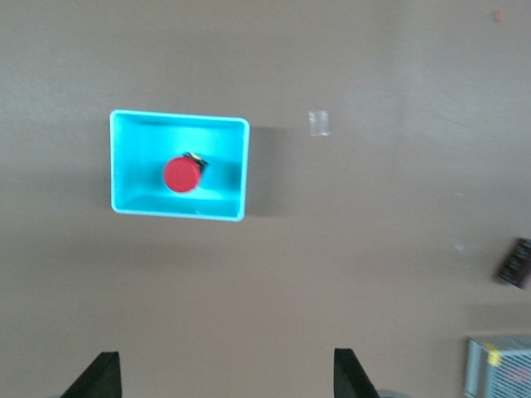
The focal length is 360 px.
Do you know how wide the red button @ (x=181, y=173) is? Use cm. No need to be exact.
It measures about 4 centimetres.
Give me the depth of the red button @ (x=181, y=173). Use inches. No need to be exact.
15 inches.
